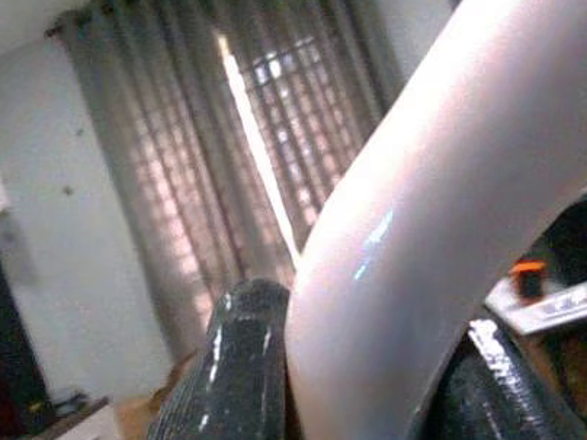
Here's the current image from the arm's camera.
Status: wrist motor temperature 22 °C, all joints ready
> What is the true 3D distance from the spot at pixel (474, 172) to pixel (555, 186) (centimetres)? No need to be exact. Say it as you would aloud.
One centimetre.
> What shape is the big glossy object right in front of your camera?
It is a thick, rounded, tube-like shape that bends in a smooth curve.
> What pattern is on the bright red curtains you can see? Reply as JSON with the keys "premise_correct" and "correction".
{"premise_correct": false, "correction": "The curtains are not bright red; they look greyish-brown."}
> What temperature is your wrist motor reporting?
22 °C
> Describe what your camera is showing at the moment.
A smooth, pale object fills much of the view, with your dark, shiny gripper fingers on either side of it. Behind it is a room seen at a tilt, with a light-coloured wall and a window covered by curtains that let some daylight through.
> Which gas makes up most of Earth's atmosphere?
Nitrogen
